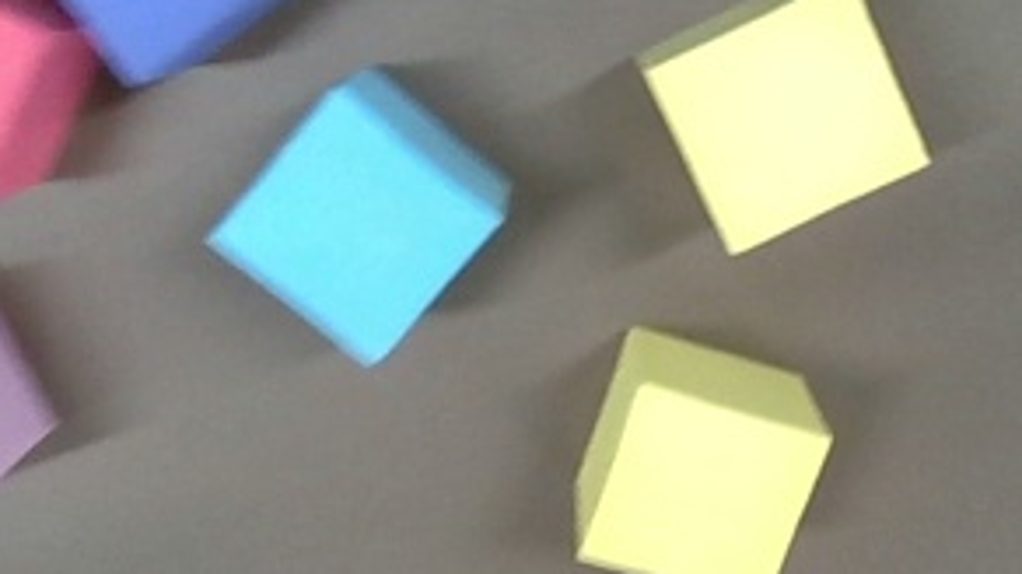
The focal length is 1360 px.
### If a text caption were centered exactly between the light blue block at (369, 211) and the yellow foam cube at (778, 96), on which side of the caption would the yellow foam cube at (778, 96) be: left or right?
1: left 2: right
2

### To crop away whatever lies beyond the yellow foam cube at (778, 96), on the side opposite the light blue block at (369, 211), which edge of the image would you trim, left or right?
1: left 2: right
2

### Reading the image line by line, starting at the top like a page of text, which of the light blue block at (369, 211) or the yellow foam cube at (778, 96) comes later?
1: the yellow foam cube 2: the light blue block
2

